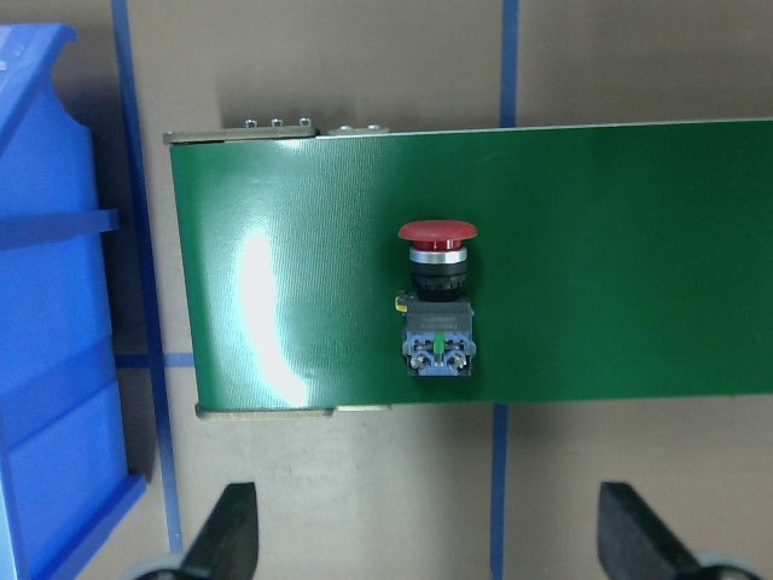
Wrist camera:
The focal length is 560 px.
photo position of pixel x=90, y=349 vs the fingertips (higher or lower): higher
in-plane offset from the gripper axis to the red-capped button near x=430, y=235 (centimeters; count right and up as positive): 0.8, 7.3
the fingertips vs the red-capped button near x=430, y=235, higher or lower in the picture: lower
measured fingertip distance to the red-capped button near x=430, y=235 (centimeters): 15.0
